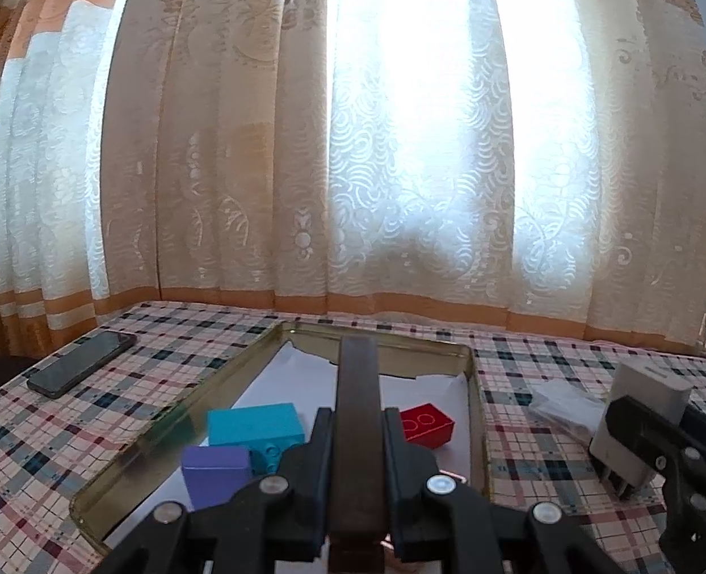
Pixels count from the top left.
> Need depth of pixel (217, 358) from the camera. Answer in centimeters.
37.5
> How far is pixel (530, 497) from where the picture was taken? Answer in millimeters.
186
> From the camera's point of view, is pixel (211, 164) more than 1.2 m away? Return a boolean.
False
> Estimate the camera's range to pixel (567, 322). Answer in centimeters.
47.8
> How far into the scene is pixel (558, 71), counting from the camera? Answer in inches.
14.5
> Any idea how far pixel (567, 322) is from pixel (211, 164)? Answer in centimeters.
61.4
